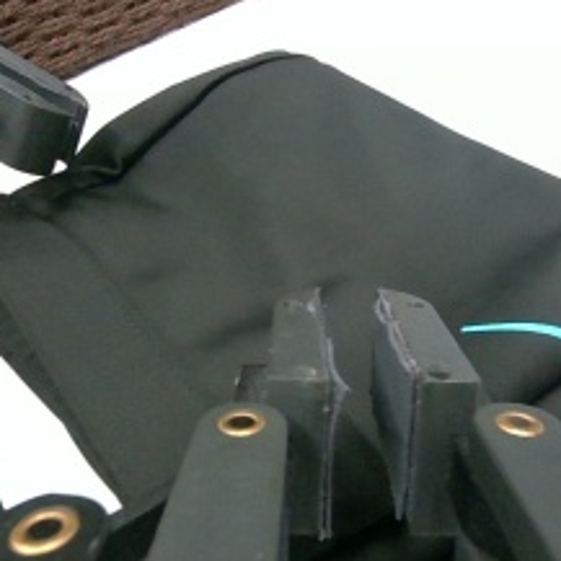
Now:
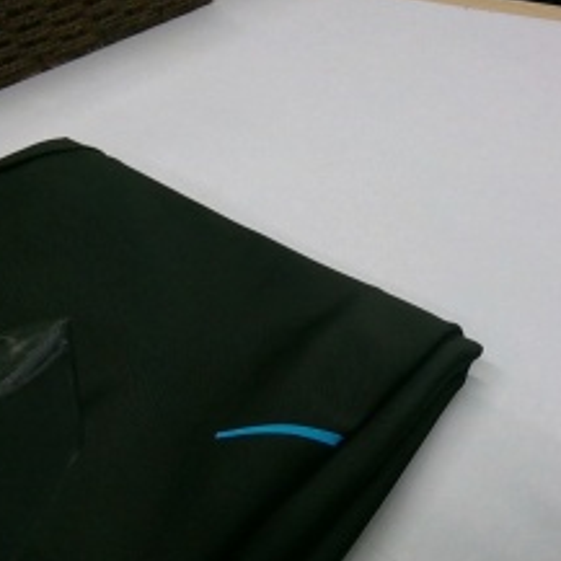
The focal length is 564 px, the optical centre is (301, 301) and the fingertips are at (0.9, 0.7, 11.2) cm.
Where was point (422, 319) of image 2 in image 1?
out of view
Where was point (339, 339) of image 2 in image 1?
out of view
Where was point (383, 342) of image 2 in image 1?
out of view
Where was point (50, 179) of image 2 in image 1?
[274, 83]
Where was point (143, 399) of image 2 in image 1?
[379, 292]
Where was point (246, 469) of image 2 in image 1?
[500, 361]
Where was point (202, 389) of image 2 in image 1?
[441, 286]
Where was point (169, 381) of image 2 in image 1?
[405, 277]
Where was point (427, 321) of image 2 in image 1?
out of view
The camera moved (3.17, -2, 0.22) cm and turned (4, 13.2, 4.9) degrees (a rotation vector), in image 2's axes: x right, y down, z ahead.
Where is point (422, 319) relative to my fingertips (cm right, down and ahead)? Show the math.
In image 1: out of view, so can't triangulate
Estimated depth ≈ 17.9 cm
Right of the camera = (x - centre x) * depth / focal length = (422 - 301) * 17.9 / 564 = 3.8 cm
Down from the camera = (y - centre y) * depth / focal length = (319 - 301) * 17.9 / 564 = 0.6 cm
From the fingertips = (right, down, depth) - fingertips = (3.8, 0.6, 17.9) - (0.9, 0.7, 11.2) = (2.9, -0.1, 6.7) cm
Between the fingers? no
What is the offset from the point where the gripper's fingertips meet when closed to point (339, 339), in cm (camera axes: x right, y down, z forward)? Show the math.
In image 1: out of view, so can't triangulate
Estimated depth ≈ 17.4 cm
Right of the camera = (x - centre x) * depth / focal length = (339 - 301) * 17.4 / 564 = 1.2 cm
Down from the camera = (y - centre y) * depth / focal length = (339 - 301) * 17.4 / 564 = 1.2 cm
From the fingertips = (right, down, depth) - fingertips = (1.2, 1.2, 17.4) - (0.9, 0.7, 11.2) = (0.3, 0.5, 6.2) cm
Between the fingers? no
